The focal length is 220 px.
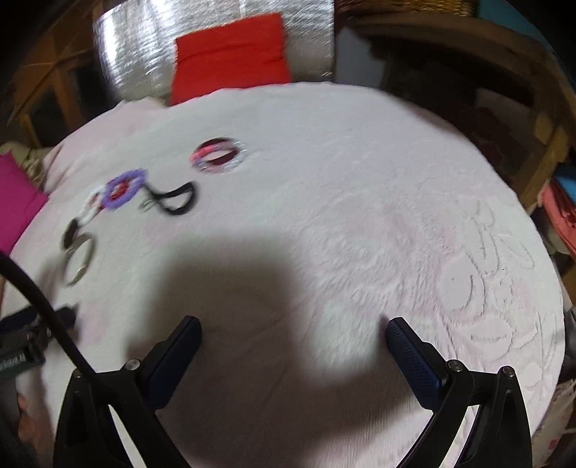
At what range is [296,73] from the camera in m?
0.67

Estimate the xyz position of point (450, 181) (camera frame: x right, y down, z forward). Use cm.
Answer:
(18.6, -8.4, 20.1)

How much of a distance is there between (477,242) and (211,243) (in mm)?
231

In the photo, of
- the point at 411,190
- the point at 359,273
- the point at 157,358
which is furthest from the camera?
the point at 411,190

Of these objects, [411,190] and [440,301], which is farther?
[411,190]

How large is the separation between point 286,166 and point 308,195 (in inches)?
1.93

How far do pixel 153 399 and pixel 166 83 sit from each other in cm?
107.1

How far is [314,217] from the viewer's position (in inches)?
6.61

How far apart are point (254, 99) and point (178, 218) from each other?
1.139 feet

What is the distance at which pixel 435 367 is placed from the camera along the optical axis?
0.06m

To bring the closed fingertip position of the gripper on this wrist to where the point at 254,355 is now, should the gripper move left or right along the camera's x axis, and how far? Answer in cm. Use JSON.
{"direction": "left", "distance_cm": 2.1}

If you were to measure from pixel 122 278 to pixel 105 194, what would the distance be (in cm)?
13.1

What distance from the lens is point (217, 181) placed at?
198 mm

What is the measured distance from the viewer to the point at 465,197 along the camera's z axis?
0.19m

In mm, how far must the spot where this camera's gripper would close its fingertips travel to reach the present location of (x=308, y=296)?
14

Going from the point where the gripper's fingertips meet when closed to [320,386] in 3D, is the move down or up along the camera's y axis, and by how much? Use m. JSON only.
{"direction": "down", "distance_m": 0.033}

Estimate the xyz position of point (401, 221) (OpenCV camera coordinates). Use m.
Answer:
(0.091, -0.027, 0.165)

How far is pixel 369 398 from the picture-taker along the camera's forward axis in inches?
3.73

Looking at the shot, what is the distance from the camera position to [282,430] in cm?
8.7

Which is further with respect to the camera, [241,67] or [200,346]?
[241,67]

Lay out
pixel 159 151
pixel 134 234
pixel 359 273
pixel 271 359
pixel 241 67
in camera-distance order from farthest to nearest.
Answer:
1. pixel 241 67
2. pixel 159 151
3. pixel 134 234
4. pixel 359 273
5. pixel 271 359

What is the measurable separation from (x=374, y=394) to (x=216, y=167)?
0.753 ft

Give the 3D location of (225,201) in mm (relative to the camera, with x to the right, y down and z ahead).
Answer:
(-57, -45, 182)

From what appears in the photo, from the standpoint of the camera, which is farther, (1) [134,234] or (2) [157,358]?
(1) [134,234]

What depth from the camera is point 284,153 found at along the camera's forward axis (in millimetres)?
224

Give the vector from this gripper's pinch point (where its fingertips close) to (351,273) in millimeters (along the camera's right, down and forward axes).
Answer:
(38, -24, 10)

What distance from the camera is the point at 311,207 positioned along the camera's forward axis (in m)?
0.17
